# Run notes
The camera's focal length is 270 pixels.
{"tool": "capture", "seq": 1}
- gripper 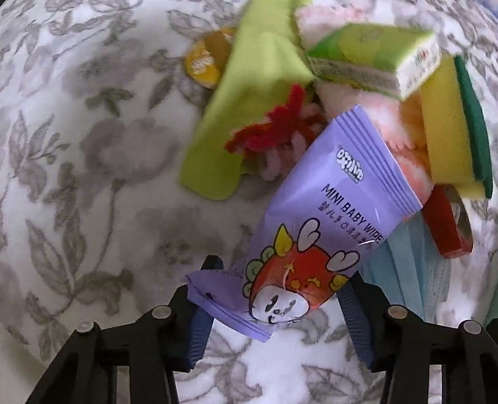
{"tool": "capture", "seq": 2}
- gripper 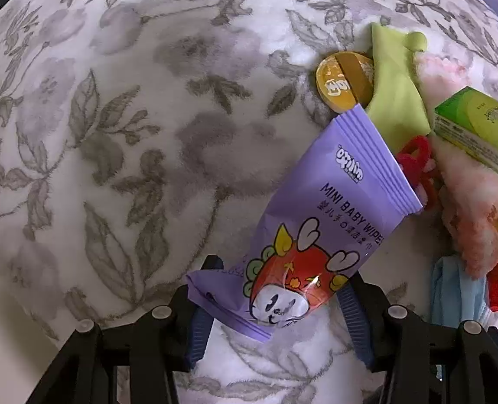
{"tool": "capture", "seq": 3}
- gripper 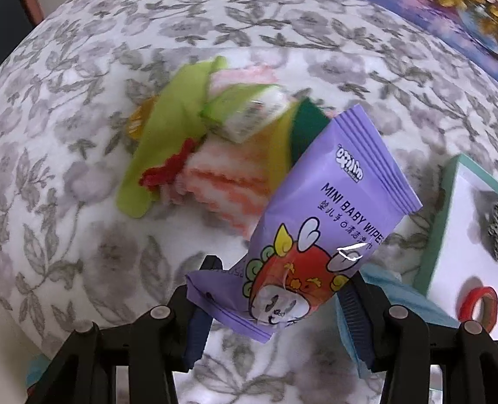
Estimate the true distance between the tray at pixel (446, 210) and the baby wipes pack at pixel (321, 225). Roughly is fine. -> around 188 mm
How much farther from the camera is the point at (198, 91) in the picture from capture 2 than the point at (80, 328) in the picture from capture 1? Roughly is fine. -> 82 mm
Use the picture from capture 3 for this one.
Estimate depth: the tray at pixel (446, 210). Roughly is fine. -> around 195 mm
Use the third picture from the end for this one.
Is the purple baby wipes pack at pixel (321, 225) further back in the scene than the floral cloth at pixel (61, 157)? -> no
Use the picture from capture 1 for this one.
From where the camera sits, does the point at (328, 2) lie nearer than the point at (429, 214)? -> no
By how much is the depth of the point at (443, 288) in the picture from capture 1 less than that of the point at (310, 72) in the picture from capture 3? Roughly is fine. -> 132 mm
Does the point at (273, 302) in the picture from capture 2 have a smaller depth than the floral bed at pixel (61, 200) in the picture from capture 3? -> yes
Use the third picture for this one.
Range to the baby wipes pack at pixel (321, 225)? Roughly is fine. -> around 88 mm
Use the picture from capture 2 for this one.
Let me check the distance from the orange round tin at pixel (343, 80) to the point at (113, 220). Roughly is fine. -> around 155 mm
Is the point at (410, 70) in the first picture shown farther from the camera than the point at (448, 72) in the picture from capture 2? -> no
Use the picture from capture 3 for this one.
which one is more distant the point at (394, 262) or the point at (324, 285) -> the point at (394, 262)
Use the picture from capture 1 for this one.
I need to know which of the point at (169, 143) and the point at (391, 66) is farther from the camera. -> the point at (169, 143)
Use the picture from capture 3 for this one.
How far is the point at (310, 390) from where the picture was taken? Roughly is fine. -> around 172 mm
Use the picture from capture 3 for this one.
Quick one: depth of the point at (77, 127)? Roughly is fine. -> around 241 mm
